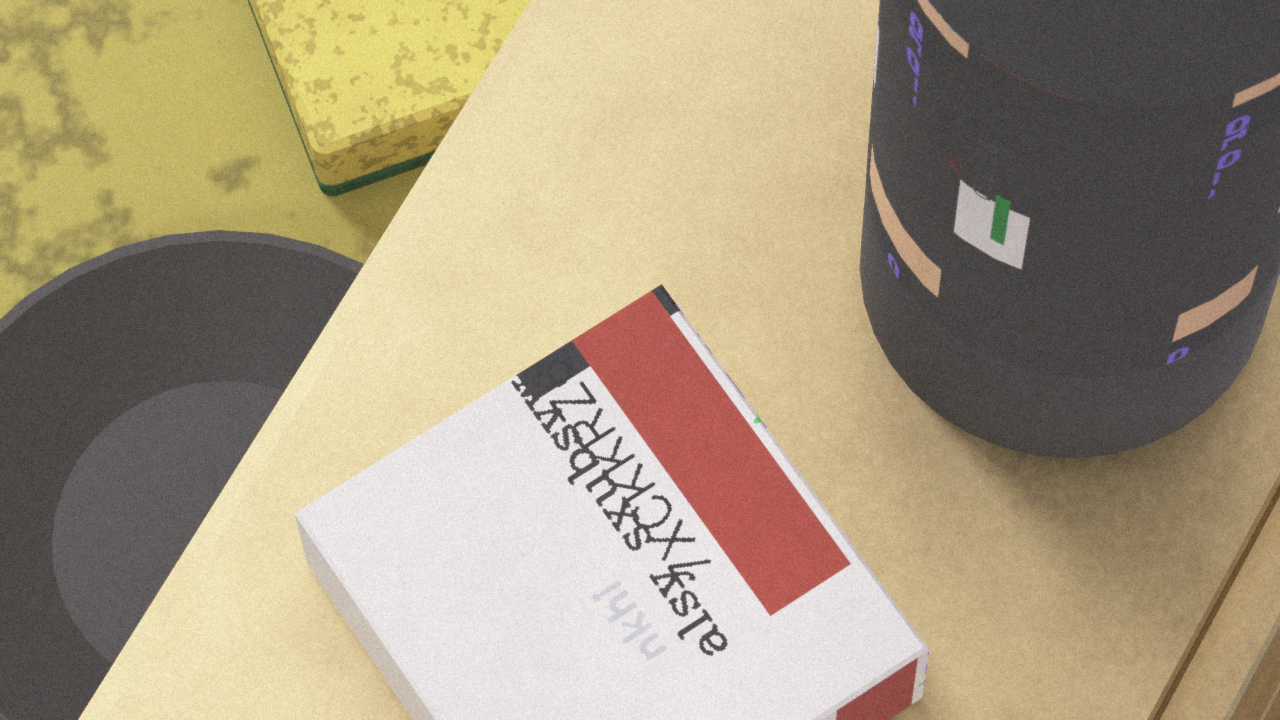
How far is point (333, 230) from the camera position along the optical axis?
1.171 meters

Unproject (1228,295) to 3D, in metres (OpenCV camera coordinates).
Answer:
(0.100, -0.011, 0.757)

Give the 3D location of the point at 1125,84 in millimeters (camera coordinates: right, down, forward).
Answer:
(72, -41, 663)

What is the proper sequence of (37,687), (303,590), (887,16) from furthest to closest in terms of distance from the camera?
1. (37,687)
2. (303,590)
3. (887,16)

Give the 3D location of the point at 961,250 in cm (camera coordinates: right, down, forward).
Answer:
(5.4, -1.8, 74.2)

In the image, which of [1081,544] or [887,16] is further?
[1081,544]

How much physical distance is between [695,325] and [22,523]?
1.176 ft

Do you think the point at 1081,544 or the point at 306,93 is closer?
the point at 1081,544

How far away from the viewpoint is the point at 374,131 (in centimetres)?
114.9

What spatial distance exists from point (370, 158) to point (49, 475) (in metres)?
0.117

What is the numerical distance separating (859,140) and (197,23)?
397mm

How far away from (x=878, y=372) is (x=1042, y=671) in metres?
0.064

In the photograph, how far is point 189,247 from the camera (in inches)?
45.02

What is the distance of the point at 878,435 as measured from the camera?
812 millimetres

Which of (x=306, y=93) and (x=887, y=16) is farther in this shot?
(x=306, y=93)

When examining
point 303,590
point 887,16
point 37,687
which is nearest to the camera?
point 887,16

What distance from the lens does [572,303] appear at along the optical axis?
2.697ft

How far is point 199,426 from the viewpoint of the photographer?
1.147 metres

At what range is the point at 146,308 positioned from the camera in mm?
1146

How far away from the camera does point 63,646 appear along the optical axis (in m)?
1.122

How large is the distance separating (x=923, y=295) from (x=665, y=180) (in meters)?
0.077

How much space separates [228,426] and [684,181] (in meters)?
0.340

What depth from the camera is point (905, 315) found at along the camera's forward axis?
2.589 ft
